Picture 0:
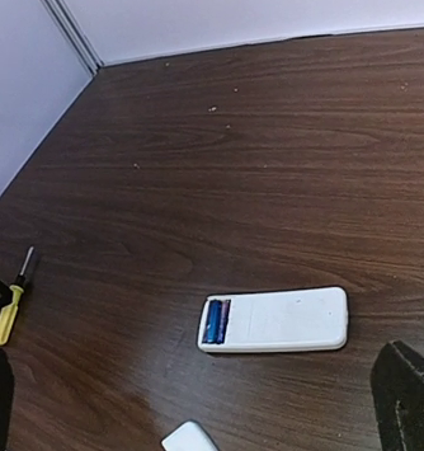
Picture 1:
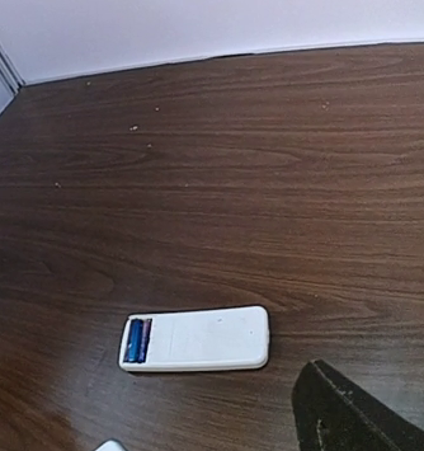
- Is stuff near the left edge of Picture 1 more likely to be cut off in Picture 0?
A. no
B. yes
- A.
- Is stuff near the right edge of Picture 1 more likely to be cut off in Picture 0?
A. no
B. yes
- B.
